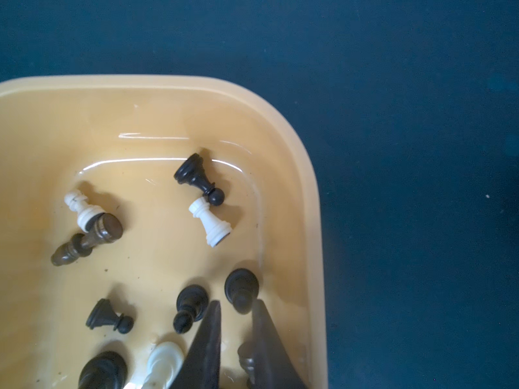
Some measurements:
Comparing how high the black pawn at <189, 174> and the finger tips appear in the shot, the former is higher.
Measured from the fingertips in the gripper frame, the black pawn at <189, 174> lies 2 cm to the left, 4 cm up and 6 cm forward.
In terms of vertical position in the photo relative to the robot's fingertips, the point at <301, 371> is further down.
